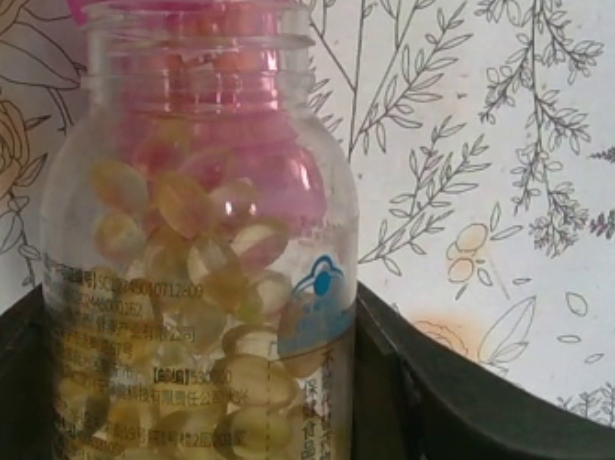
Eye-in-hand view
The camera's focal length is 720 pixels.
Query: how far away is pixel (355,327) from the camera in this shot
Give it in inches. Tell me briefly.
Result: Pixel (355,327) sits 5 inches from the camera.
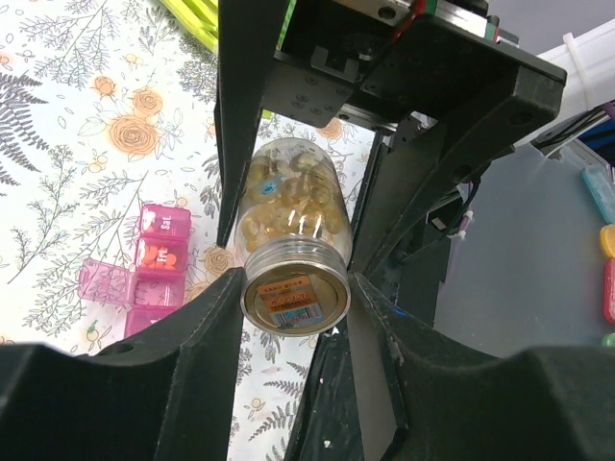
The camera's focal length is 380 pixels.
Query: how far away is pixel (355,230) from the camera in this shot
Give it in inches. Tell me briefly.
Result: Pixel (355,230) sits 16 inches from the camera.
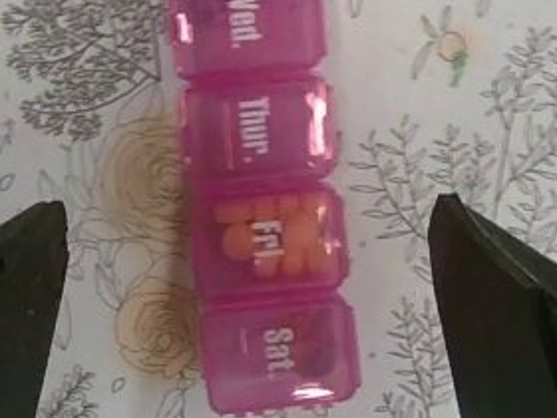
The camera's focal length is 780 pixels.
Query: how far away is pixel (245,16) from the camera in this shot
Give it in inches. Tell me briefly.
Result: Pixel (245,16) sits 8 inches from the camera.
